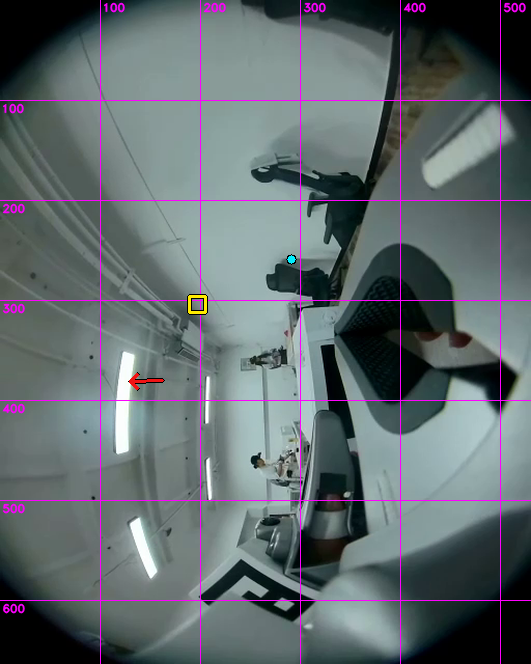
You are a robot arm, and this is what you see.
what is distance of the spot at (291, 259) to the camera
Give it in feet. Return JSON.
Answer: {"result_ft": 6.9}
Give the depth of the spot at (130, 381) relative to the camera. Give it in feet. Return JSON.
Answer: {"result_ft": 5.0}
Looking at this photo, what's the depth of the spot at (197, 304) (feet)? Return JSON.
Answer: {"result_ft": 10.2}
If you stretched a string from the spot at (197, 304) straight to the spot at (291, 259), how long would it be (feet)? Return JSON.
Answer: {"result_ft": 6.9}
